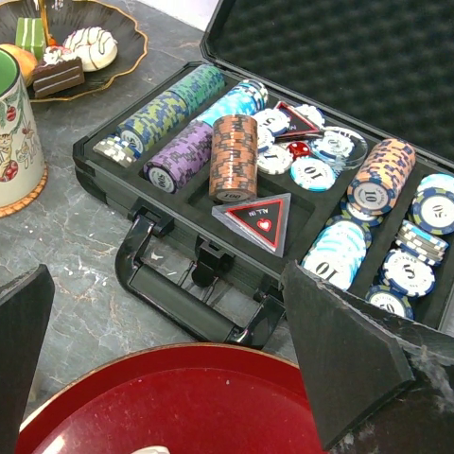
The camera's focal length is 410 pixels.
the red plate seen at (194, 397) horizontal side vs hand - right
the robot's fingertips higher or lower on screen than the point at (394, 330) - higher
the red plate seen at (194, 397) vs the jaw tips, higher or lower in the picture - lower
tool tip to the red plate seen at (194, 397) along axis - 1 cm
